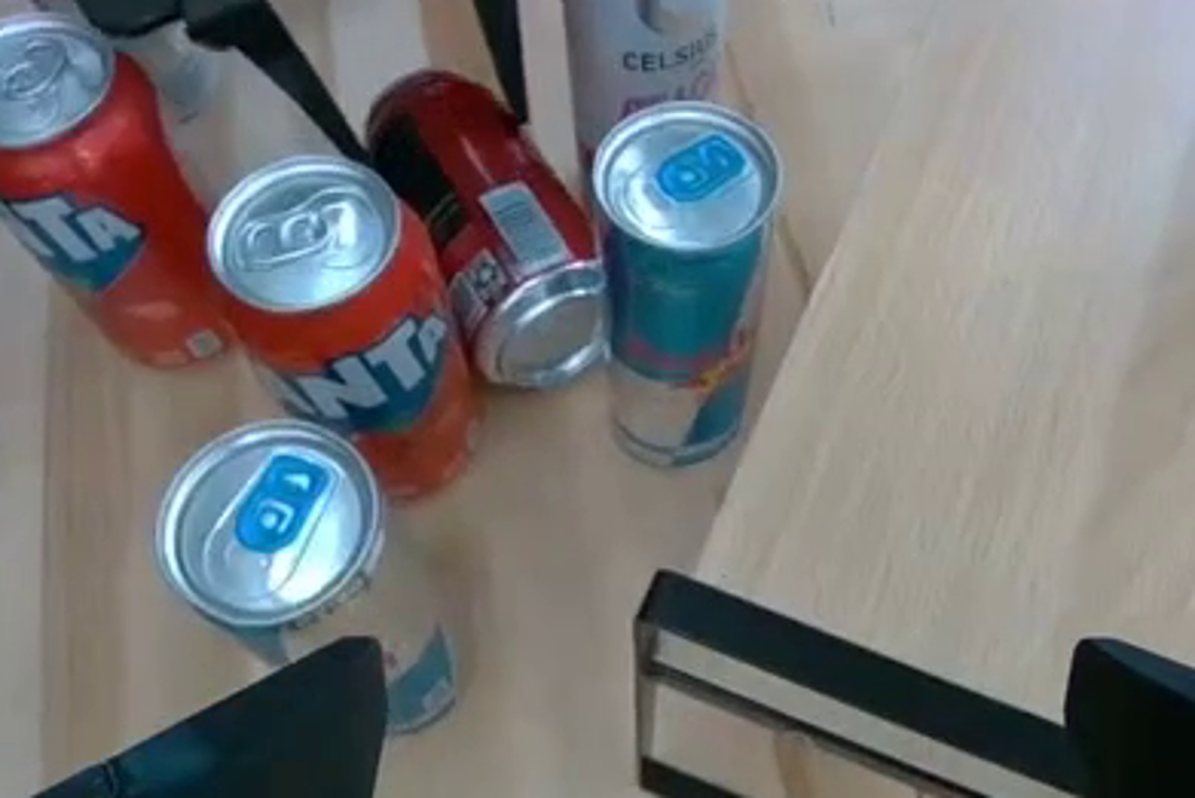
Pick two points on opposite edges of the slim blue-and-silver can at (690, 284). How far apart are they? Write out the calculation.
Real size ≈ 4.4 cm
Edges: (609, 284), (762, 284)
Size in pixels = 762 - 609 = 153 px
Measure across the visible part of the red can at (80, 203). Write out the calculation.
Real size ≈ 5.5 cm
Edges: (31, 248), (160, 132)
Size in pixels = √((160 - 31)² + (248 - 132)²) = 173 px
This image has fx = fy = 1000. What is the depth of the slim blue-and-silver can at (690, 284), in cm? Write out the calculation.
Distance from the camera = focal length × real size / size in pixels = 1000 × 4.4 / 153 = 28.8 cm
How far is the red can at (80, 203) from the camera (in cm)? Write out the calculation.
Distance from the camera = focal length × real size / size in pixels = 1000 × 5.5 / 173 = 31.8 cm
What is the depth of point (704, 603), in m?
0.176
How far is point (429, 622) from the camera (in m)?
0.288
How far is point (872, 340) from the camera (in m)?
0.238
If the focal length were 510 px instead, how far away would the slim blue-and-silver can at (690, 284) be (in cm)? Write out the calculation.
Distance from the camera = focal length × real size / size in pixels = 510 × 4.4 / 153 = 14.7 cm
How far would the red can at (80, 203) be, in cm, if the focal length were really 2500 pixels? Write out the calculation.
Distance from the camera = focal length × real size / size in pixels = 2500 × 5.5 / 173 = 79.5 cm
